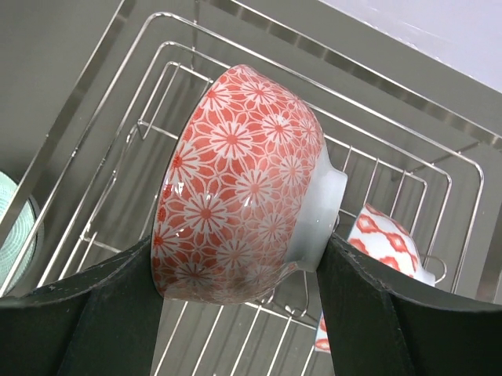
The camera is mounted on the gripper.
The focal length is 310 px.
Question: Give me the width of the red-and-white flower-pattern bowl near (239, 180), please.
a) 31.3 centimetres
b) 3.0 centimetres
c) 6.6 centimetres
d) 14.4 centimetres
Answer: c

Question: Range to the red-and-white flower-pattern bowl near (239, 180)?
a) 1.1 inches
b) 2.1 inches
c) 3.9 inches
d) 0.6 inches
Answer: c

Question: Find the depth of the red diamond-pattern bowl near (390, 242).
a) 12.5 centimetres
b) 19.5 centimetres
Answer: b

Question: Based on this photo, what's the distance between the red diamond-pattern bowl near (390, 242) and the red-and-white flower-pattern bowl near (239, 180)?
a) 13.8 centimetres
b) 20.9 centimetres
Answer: a

